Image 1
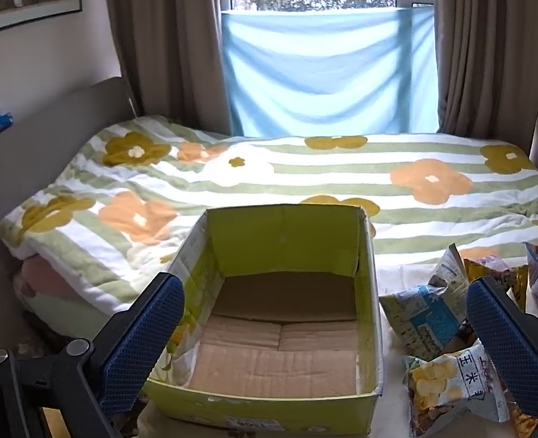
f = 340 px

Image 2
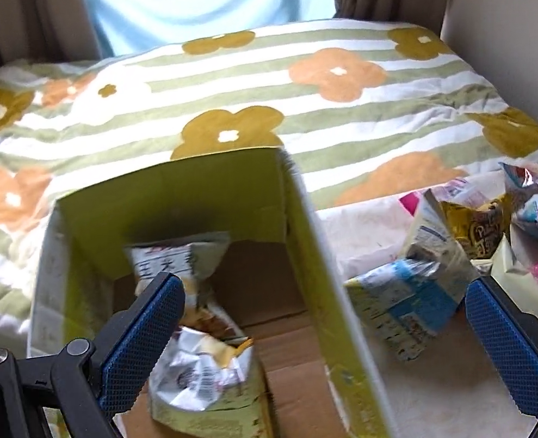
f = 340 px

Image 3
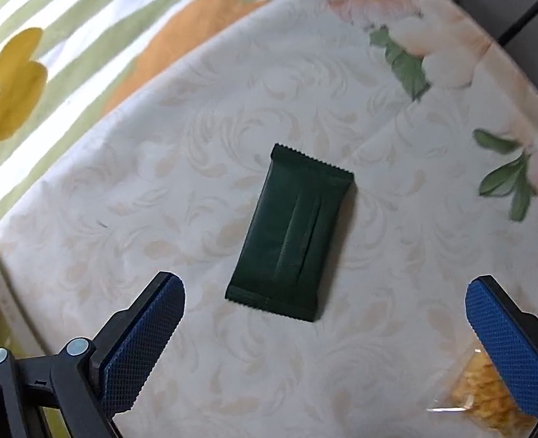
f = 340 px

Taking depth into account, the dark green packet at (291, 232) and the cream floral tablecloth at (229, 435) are 13.1 cm apart.
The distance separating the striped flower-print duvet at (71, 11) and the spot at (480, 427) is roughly 80.2 cm.
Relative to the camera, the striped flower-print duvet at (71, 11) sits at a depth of 46.4 cm.
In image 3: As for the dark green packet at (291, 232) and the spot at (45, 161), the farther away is the spot at (45, 161).
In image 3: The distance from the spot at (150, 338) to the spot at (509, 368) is 10.2 cm.
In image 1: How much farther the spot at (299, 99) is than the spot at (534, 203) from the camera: 69.3 cm.
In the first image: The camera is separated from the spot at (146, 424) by 35.3 cm.
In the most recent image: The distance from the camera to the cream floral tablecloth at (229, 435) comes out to 16.9 cm.
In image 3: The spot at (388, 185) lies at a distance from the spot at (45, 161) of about 44.1 cm.
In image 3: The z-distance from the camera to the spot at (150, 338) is 9.0 cm.
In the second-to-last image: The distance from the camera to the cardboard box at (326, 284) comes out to 25.9 cm.
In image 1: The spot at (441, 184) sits 105.8 cm from the camera.
